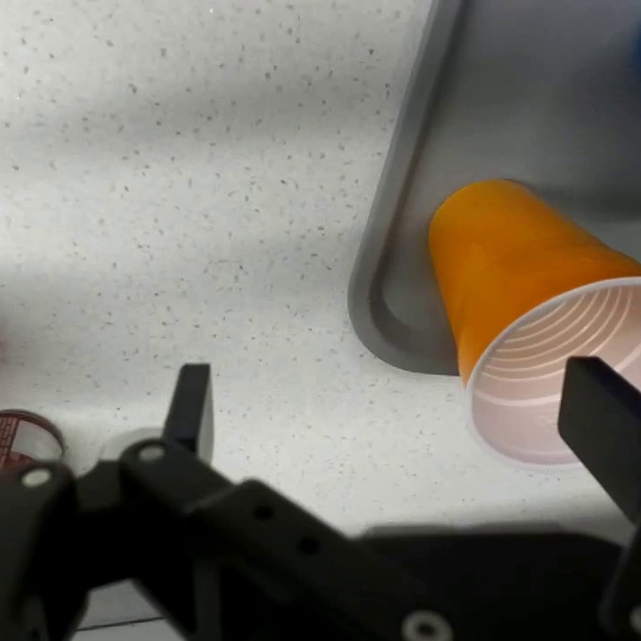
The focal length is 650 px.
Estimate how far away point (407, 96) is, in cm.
27.6
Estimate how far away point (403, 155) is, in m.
0.289
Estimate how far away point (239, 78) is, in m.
0.281
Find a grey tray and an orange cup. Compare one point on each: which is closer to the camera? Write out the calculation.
Grey tray: at (530, 108), depth ≈ 29.8 cm
Orange cup: at (554, 299), depth ≈ 21.7 cm
Compare the depths: 21.7 < 29.8
Answer: orange cup
